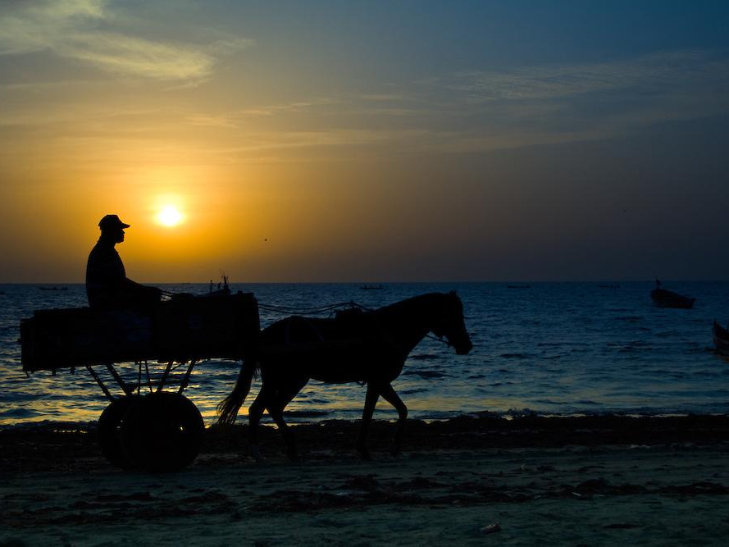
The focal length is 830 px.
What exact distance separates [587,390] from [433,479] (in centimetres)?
1551

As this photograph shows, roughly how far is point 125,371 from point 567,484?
24.4 metres

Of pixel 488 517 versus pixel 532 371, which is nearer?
pixel 488 517

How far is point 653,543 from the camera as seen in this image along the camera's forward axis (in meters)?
6.72

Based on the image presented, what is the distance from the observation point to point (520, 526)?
7.28 m

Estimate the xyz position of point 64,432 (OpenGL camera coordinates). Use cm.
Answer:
(-563, -299, -1549)

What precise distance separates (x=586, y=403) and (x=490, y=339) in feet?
89.9

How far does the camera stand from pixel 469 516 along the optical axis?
7.68 m

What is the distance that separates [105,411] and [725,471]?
8.07 m

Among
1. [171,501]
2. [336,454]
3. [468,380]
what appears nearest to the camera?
[171,501]

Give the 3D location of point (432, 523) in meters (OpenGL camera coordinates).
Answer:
(0.61, -2.23, -7.40)

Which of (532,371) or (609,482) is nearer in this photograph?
(609,482)

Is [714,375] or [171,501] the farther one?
[714,375]

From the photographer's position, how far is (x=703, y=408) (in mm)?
20347

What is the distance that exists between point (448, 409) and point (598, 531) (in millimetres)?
13194

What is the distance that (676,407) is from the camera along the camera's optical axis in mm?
20401

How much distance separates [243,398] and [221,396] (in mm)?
11810

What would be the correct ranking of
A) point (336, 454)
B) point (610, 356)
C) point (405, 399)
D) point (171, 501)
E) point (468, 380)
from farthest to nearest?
point (610, 356), point (468, 380), point (405, 399), point (336, 454), point (171, 501)

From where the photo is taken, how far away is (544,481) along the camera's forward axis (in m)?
9.76

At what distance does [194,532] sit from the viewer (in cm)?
716

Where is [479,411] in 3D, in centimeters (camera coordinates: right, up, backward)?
(271, -326, -1963)

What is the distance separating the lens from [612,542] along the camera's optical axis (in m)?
6.74

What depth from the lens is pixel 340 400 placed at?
2134 cm
